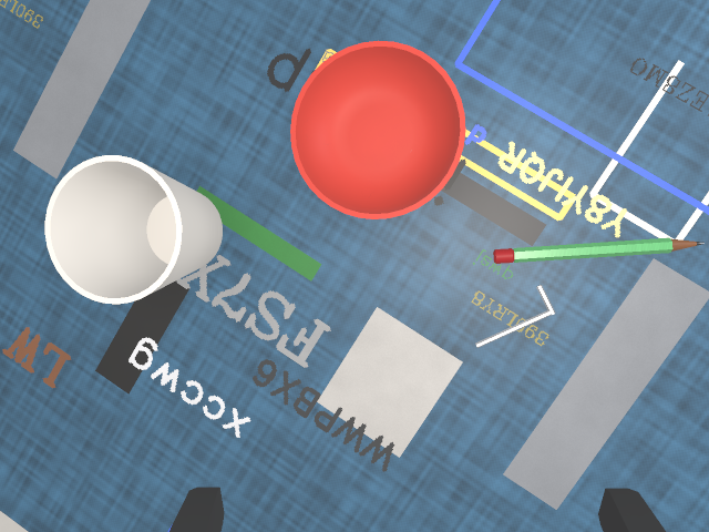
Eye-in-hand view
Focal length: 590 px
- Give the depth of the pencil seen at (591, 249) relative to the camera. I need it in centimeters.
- ~32.8 cm
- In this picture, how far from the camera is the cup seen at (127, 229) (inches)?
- ~14.0 in
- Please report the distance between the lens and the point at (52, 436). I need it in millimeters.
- ~397 mm
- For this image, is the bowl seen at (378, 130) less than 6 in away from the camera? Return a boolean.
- false
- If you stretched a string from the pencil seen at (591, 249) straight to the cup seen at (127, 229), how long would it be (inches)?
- ~10.7 in
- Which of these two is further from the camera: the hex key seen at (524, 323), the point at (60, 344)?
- the point at (60, 344)
